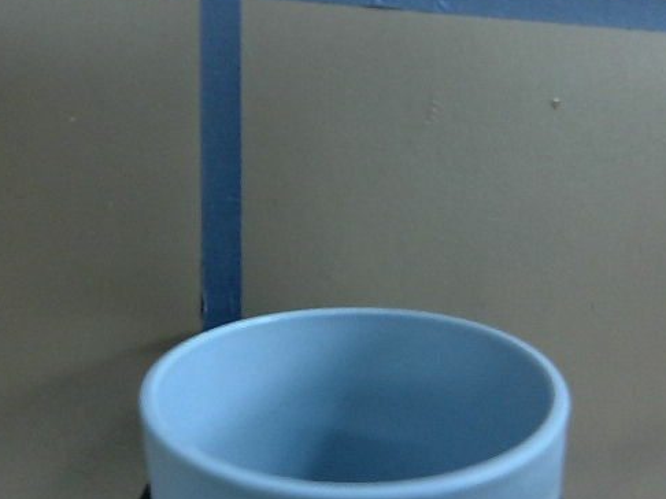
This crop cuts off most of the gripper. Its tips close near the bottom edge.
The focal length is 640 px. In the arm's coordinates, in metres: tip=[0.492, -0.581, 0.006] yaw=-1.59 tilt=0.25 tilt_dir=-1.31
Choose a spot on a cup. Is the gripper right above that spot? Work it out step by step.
Cup: at (337, 450)
Where the gripper would land: (340, 496)
Error right in the picture ≈ -0.001 m
Error up in the picture ≈ 0.013 m
Picture right, in the arm's axes = (cos(yaw), sin(yaw)) = (cos(-1.59), sin(-1.59)) = (-0.019, -1.000)
Picture up, in the arm's axes = (-sin(yaw), cos(yaw)) = (1.000, -0.019)
Move = error right · picture right + error up · picture up = -0.001 · (-0.019, -1.000) + 0.013 · (1.000, -0.019) = (0.013, 0.001) m
Goal = tip + move = (0.492, -0.581) + (0.013, 0.001) = (0.505, -0.580) m
Distance to move = √(0.013² + 0.001²) = 0.013 m
Lined up (within 0.02 m)? 0.013 < 0.02, so yes
